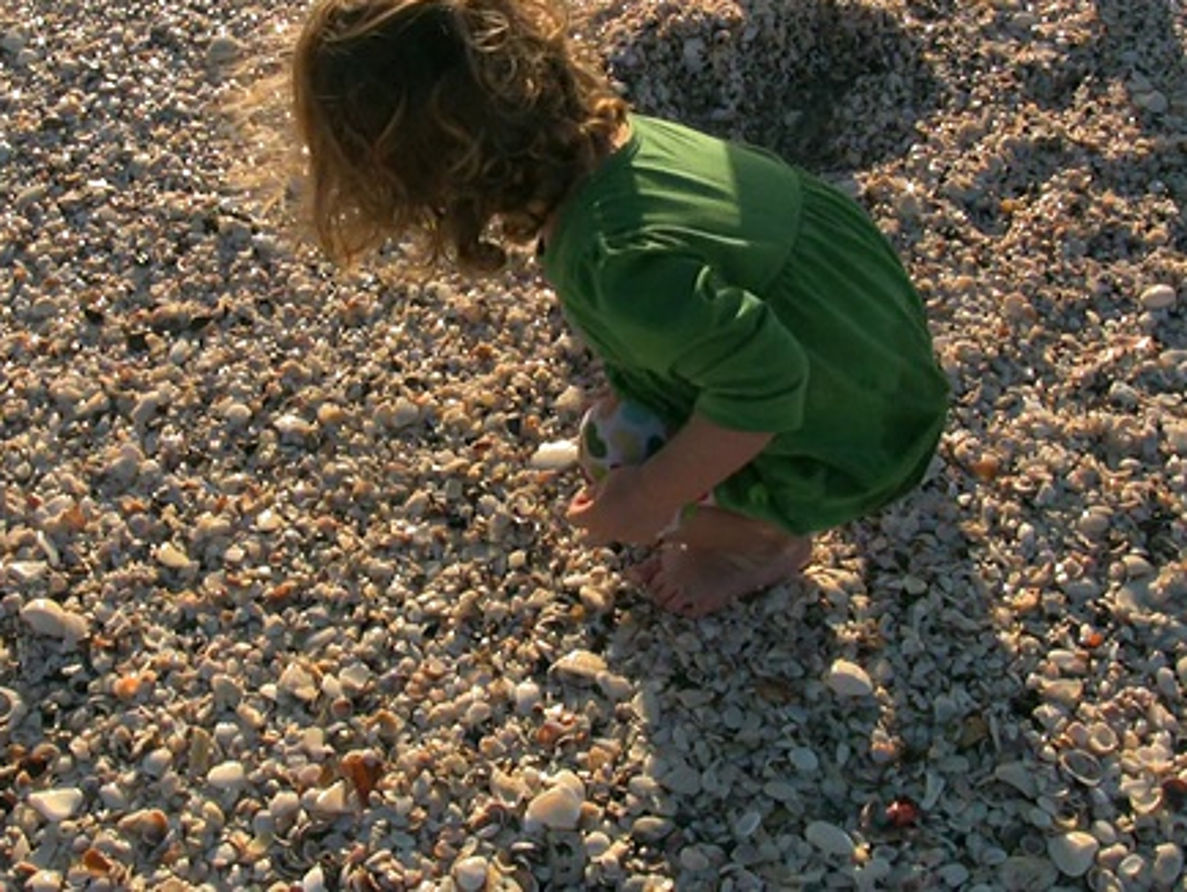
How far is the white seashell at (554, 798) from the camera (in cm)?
229.3
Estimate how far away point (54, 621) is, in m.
2.535
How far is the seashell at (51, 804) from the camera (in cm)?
234.8
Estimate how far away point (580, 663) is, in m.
2.457
